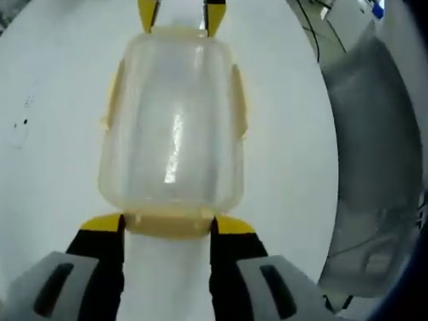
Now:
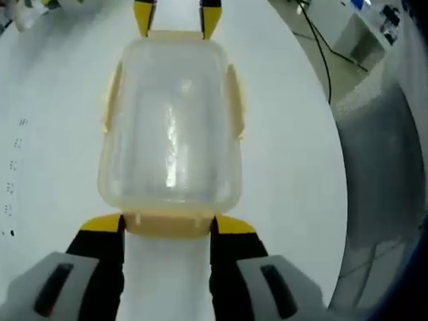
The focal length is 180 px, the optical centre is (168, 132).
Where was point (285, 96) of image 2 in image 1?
[269, 38]
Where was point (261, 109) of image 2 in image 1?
[247, 41]
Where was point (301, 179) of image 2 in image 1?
[280, 93]
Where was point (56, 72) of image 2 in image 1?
[93, 13]
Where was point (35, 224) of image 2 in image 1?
[50, 109]
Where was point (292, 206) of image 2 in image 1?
[272, 110]
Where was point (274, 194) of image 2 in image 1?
[254, 94]
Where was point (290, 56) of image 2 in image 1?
[281, 19]
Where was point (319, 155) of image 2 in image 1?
[300, 83]
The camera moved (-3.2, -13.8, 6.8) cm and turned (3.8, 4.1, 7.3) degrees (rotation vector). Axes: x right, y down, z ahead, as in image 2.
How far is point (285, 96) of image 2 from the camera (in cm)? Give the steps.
Same point in image 1: (269, 38)
Lens distortion: too large to triangulate
Depth: about 25.1 cm
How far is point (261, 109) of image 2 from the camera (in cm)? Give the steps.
Same point in image 1: (247, 41)
Lens distortion: too large to triangulate
Depth: about 24.4 cm
